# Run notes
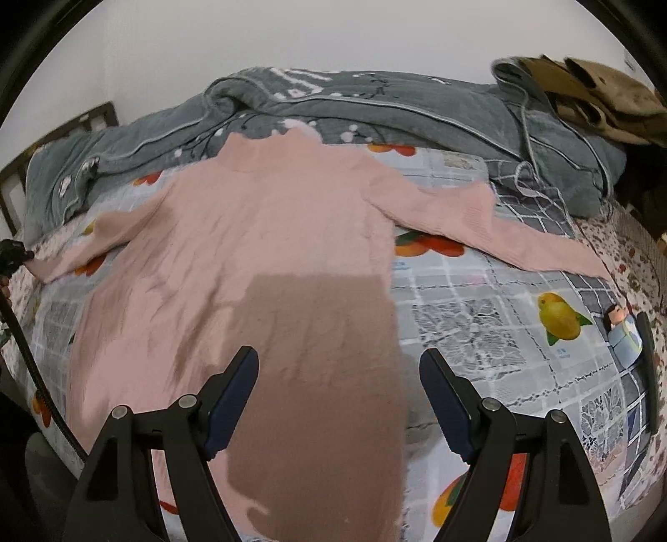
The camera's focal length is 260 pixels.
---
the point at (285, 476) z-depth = 11 centimetres
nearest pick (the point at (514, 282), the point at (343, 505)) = the point at (343, 505)
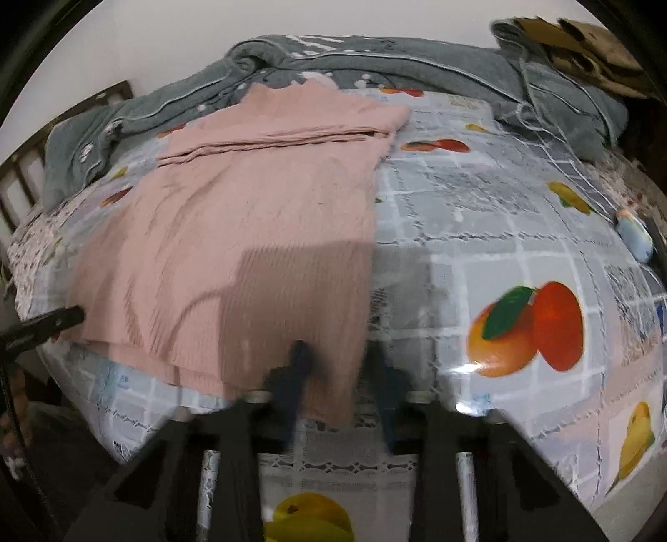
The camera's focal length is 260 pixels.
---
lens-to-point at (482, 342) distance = 11 centimetres
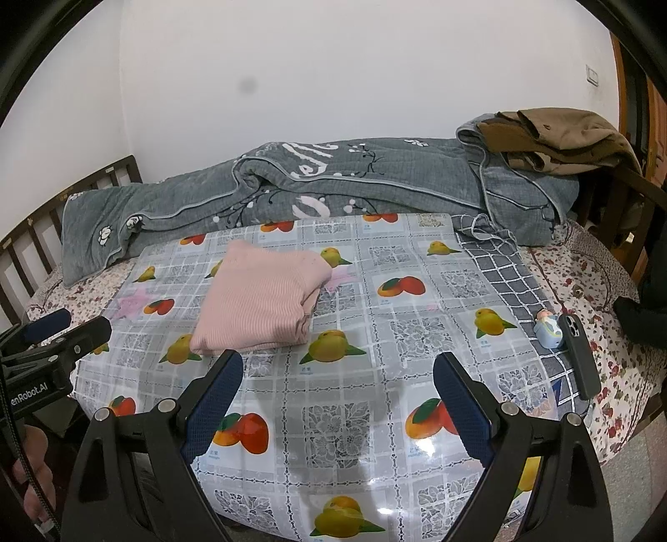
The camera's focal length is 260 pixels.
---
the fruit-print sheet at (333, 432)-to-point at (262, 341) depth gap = 7 centimetres
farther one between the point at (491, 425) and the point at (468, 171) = the point at (468, 171)
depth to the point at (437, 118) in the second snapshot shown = 35 centimetres
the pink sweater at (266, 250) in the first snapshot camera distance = 24 centimetres
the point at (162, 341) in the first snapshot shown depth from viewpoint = 16 centimetres
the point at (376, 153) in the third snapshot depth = 67 centimetres
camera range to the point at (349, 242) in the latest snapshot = 56 centimetres
